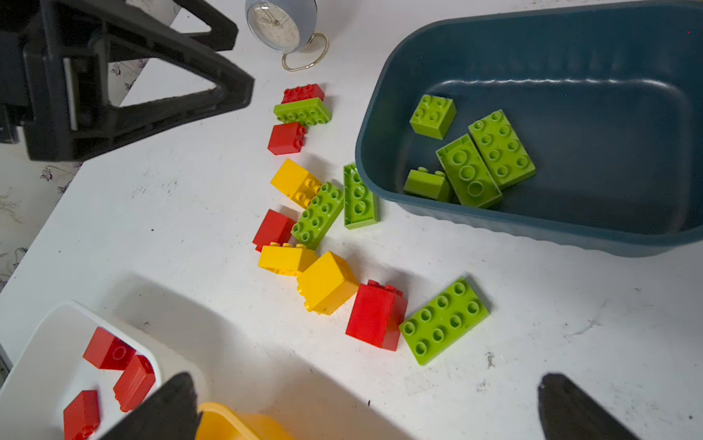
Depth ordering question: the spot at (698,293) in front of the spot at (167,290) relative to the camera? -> yes
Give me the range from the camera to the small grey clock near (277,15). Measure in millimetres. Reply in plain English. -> Maybe 413 millimetres.
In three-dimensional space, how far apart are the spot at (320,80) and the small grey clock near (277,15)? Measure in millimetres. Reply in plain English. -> It's about 87 millimetres.
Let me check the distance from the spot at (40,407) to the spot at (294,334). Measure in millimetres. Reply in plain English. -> Around 327 millimetres, point to point.
